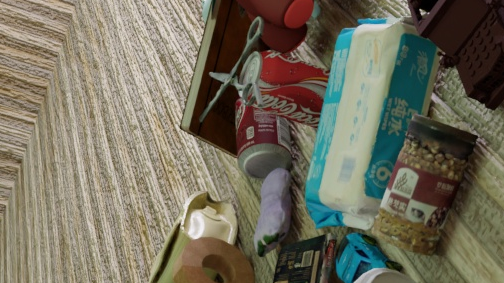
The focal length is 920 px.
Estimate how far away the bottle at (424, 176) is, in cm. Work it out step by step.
Endpoints: (447, 124), (402, 247)
Actual span ≈ 10.8 cm
Span in pixels = √((447 - 402)² + (247 - 124)²) = 131 px
Distance = focal length · actual span / span in pixels = 920 · 10.8 / 131 = 75.8 cm
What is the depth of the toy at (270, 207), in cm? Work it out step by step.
Endpoints: (276, 168), (263, 255)
Actual span ≈ 10.0 cm
Span in pixels = √((276 - 263)² + (255 - 168)²) = 88 px
Distance = focal length · actual span / span in pixels = 920 · 10.0 / 88 = 104.5 cm
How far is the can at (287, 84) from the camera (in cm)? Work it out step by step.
Endpoints: (239, 74), (322, 102)
Actual span ≈ 9.4 cm
Span in pixels = √((322 - 239)² + (102 - 74)²) = 88 px
Distance = focal length · actual span / span in pixels = 920 · 9.4 / 88 = 98.3 cm
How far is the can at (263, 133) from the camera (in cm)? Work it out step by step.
Endpoints: (260, 110), (260, 179)
Actual span ≈ 8.2 cm
Span in pixels = 179 - 110 = 69 px
Distance = focal length · actual span / span in pixels = 920 · 8.2 / 69 = 109.3 cm
